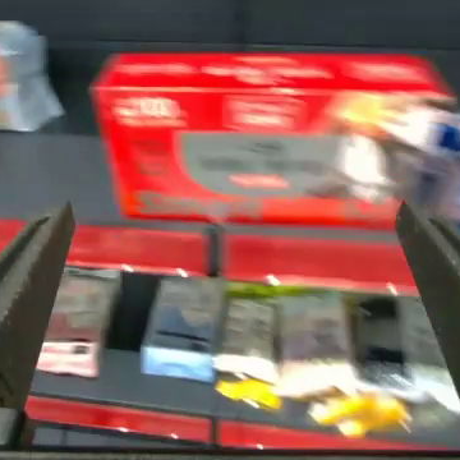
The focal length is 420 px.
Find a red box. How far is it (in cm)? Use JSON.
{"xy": [257, 138], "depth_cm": 29.9}
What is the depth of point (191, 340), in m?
0.684
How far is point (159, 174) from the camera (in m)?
0.330
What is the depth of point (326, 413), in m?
0.612
